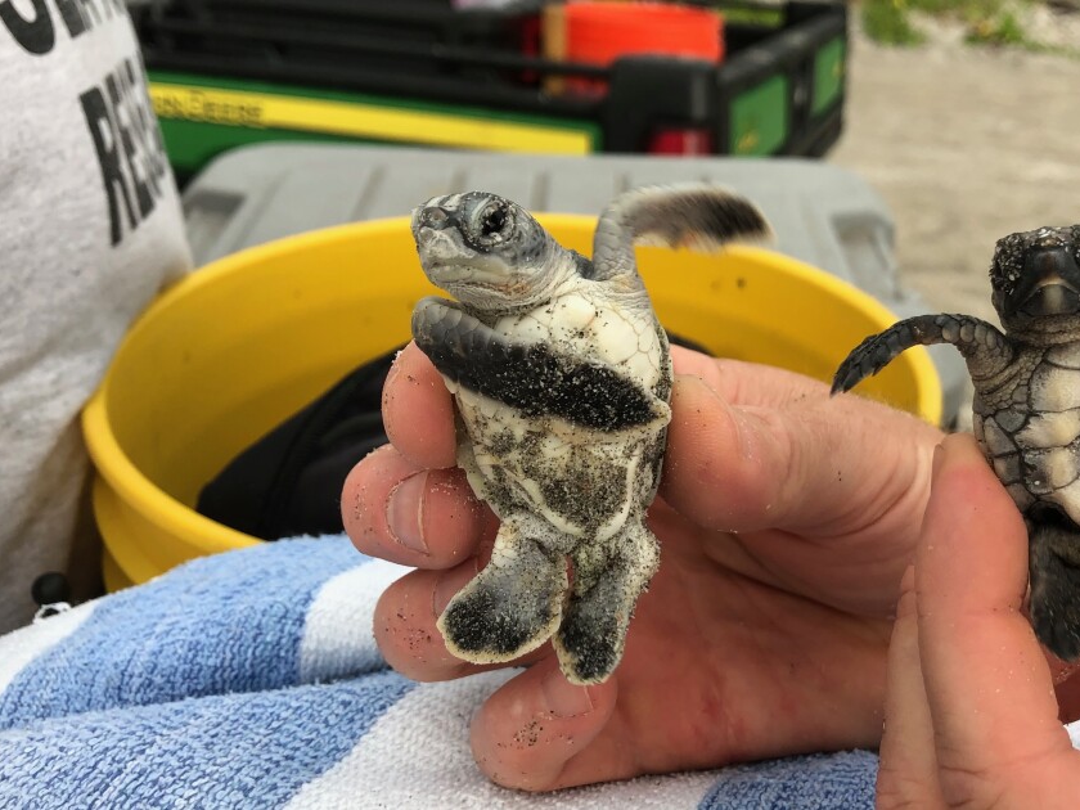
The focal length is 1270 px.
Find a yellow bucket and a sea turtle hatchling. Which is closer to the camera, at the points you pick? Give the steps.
Yellow bucket: at (355, 319), depth: about 45.0 cm
Sea turtle hatchling: at (559, 408), depth: about 21.4 cm
Depths: 21.4 < 45.0
Closer to the camera: sea turtle hatchling
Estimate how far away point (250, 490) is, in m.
0.391
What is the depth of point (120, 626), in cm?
29.6
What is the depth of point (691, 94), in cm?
53.5
